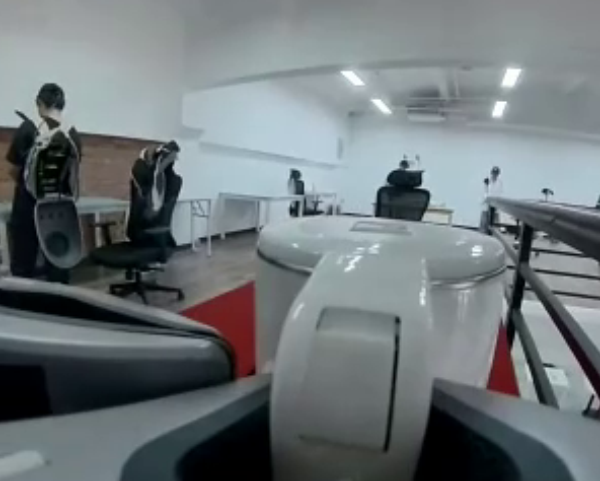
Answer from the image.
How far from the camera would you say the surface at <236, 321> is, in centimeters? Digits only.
57.1
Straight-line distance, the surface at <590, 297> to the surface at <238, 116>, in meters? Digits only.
4.672
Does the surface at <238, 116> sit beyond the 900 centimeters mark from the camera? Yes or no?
no
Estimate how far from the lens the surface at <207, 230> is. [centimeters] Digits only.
391.1
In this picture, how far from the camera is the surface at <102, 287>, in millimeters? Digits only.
2405
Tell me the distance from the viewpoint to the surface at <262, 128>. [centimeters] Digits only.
460.3
